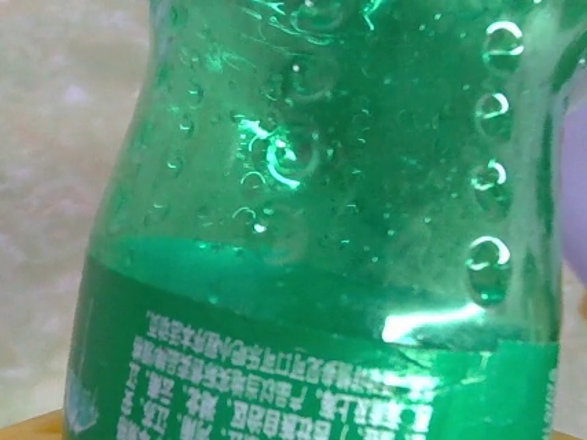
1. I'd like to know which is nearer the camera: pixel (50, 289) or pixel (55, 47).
pixel (50, 289)
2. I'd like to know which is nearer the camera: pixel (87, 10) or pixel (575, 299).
pixel (87, 10)
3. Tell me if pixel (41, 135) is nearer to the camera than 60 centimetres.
Yes
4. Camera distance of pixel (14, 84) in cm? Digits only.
35.5
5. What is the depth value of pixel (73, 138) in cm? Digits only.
35.6
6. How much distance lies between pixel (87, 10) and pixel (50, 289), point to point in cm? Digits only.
25.6
